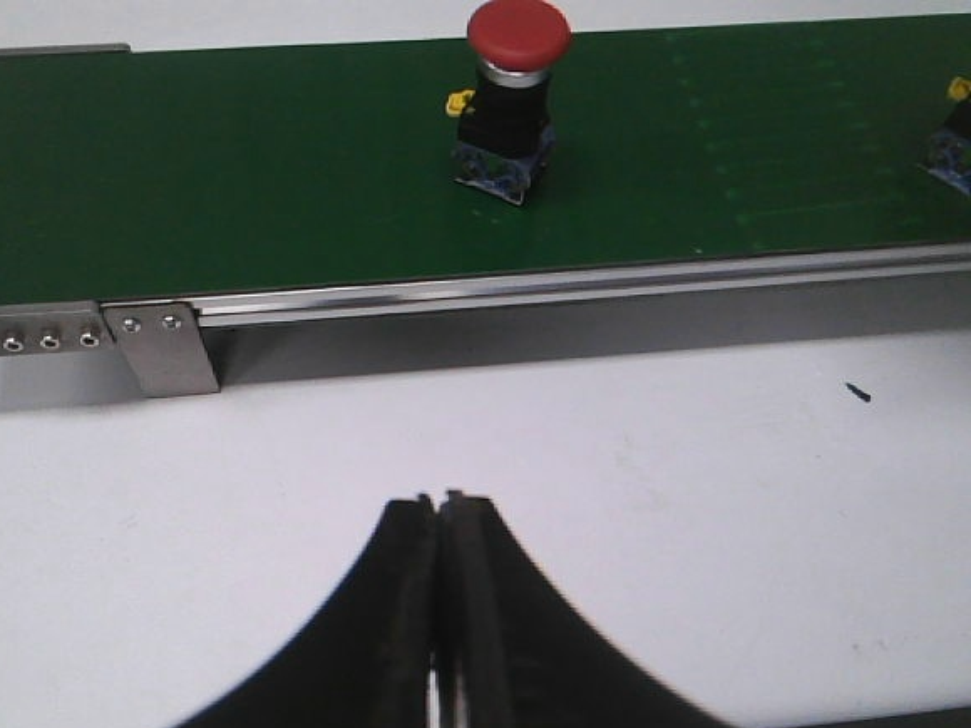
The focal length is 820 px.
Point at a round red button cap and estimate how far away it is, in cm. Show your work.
Location: (523, 34)
Opposite edges: (467, 35), (570, 35)
Apparent size = 570 - 467 = 103 px
True size ≈ 3.8 cm
Distance = focal length · true size / apparent size = 820 · 3.8 / 103 = 30.3 cm
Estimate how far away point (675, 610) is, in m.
0.33
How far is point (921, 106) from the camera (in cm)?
39.8
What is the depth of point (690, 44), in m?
0.42
